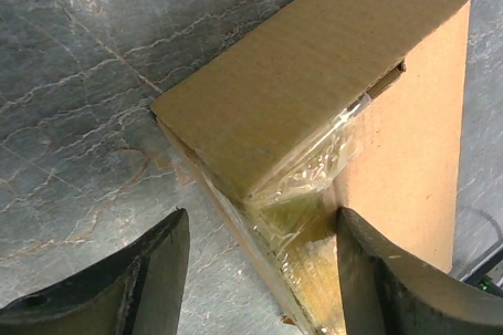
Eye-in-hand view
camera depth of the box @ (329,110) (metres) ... 0.114
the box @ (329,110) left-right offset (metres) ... right: 0.019
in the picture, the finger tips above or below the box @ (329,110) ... below
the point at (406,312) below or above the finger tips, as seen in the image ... below
